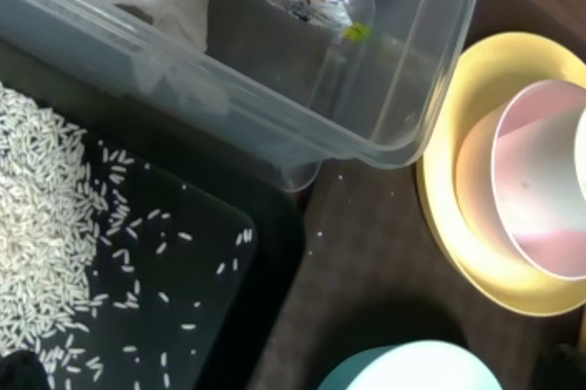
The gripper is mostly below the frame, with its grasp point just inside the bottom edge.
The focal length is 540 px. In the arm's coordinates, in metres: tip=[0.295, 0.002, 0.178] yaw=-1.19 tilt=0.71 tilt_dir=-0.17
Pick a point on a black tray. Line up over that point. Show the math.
Black tray: at (229, 203)
Going straight down, the gripper lands at: (128, 300)
Offset right in the image ≈ 0.050 m
Offset up in the image ≈ 0.050 m
Image right, in the arm's axes = (cos(yaw), sin(yaw)) = (cos(-1.19), sin(-1.19)) = (0.372, -0.928)
Image up, in the arm's axes = (-sin(yaw), cos(yaw)) = (0.928, 0.372)
Move = offset right × image right + offset up × image up = 0.050 × (0.372, -0.928) + 0.050 × (0.928, 0.372) = (0.065, -0.028) m
Goal = tip + move = (0.295, 0.002) + (0.065, -0.028) = (0.360, -0.026) m
Distance to move = √(0.065² + (-0.028)²) = 0.071 m
Lined up before moving (within 0.02 m)? 0.071 ≥ 0.02, so no
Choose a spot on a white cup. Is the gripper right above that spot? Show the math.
White cup: at (585, 166)
Going straight down, the gripper lands at: (128, 300)
Offset right in the image ≈ 0.224 m
Offset up in the image ≈ 0.072 m
Image right, in the arm's axes = (cos(yaw), sin(yaw)) = (cos(-1.19), sin(-1.19)) = (0.372, -0.928)
Image up, in the arm's axes = (-sin(yaw), cos(yaw)) = (0.928, 0.372)
Move = offset right × image right + offset up × image up = 0.224 × (0.372, -0.928) + 0.072 × (0.928, 0.372) = (0.150, -0.181) m
Goal = tip + move = (0.295, 0.002) + (0.150, -0.181) = (0.445, -0.179) m
Distance to move = √(0.150² + (-0.181)²) = 0.235 m
Lined up (within 0.02 m)? 0.235 ≥ 0.02, so no
